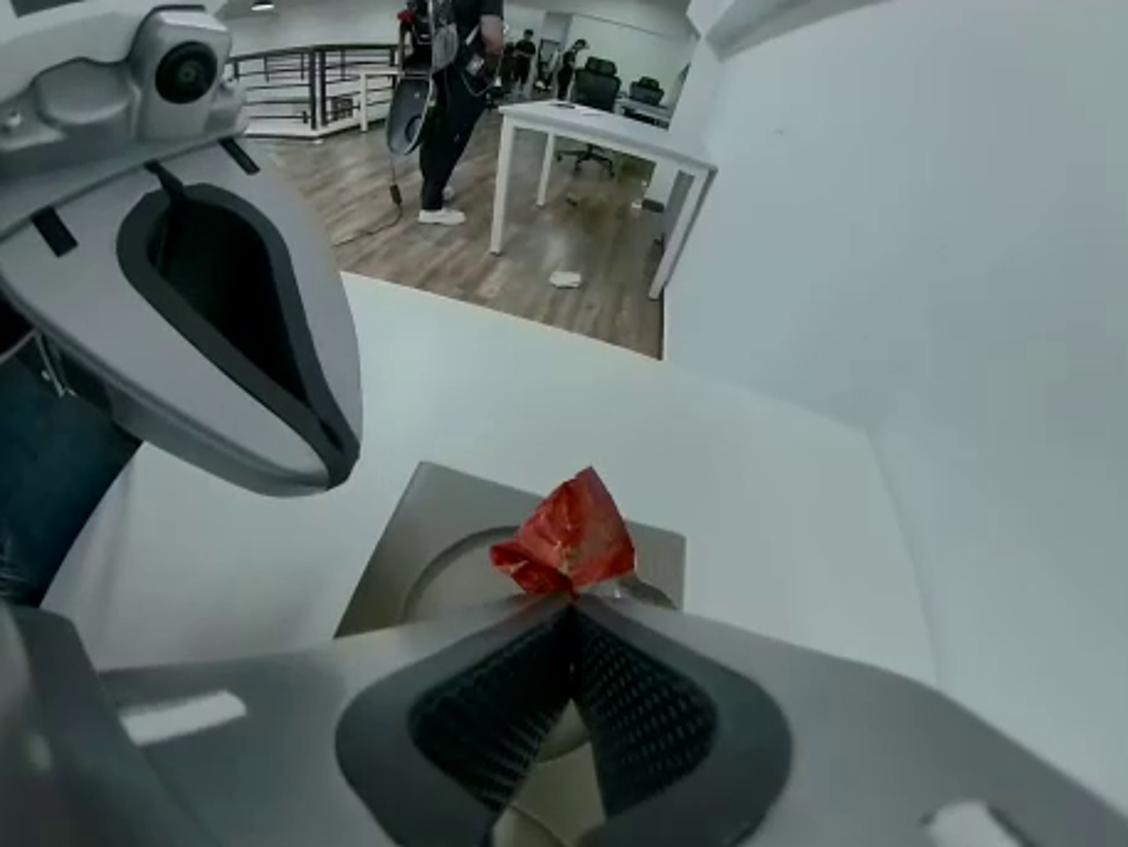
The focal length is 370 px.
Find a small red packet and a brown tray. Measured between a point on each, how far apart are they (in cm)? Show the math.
Small red packet: pixel (573, 537), depth ≈ 12.2 cm
Brown tray: pixel (383, 542), depth ≈ 12.3 cm
Difference across the image ≈ 7.0 cm
Depth difference = 12.3 - 12.2 = 0.1 cm
Distance = sqrt(difference across the image^2 + depth difference^2) = sqrt(7.0^2 + 0.1^2) = 7.0 cm
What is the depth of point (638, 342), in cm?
174.7
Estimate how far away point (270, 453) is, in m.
0.072
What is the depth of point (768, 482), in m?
0.277
